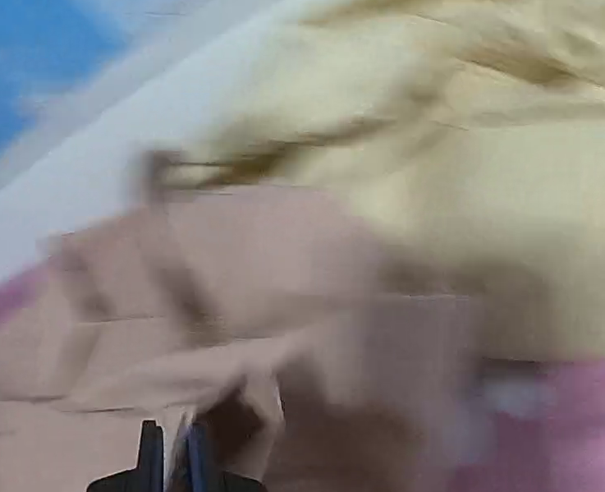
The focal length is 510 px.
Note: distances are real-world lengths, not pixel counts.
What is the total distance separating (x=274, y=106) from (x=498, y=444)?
0.187m

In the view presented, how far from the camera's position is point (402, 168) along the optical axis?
24.0 centimetres

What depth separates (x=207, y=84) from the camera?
34.3cm

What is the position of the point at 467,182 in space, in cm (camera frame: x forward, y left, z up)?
(20.9, -7.1, 2.8)

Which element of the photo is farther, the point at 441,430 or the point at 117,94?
the point at 117,94

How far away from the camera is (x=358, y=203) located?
25.0cm

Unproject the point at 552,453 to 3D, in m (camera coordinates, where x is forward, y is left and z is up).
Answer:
(0.165, -0.100, -0.071)

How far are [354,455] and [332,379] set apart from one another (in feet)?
0.094

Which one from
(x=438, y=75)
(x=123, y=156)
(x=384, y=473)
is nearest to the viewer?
(x=384, y=473)

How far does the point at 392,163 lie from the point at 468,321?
0.088 m

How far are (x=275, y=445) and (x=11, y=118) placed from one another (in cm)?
35.0

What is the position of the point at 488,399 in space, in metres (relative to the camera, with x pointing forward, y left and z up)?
(0.195, -0.080, -0.059)

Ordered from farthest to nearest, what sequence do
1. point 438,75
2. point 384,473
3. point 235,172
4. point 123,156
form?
point 123,156 → point 235,172 → point 438,75 → point 384,473

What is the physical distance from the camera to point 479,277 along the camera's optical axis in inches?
7.80

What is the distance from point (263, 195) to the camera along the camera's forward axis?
0.242 metres

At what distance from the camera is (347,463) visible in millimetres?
165

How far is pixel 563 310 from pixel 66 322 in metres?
0.348

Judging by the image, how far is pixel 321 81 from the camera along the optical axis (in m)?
0.234

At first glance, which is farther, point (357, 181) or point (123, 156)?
point (123, 156)

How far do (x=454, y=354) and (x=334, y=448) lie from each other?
55 millimetres

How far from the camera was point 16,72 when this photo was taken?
1.101 feet

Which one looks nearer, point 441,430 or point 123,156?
point 441,430

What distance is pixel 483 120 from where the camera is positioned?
0.672 ft
